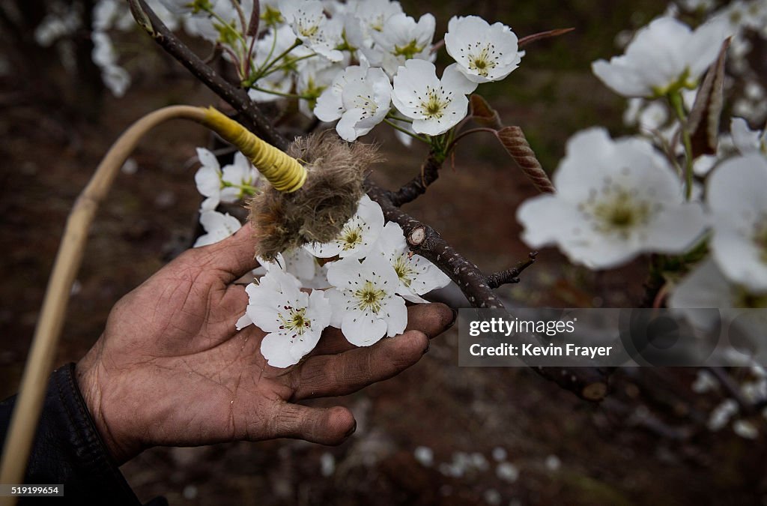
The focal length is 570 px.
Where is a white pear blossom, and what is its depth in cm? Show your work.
Pixel: (612, 203)
Edges: (521, 205), (701, 208)
Size in pixels = √((701 - 521)² + (208 - 205)²) = 180 px
Real size ≈ 3.8 cm
Depth = focal length × real size / size in pixels = 570 × 3.8 / 180 = 12.0 cm
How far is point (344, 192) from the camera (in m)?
0.171
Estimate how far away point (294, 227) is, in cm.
17.4
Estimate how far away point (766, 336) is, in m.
0.117
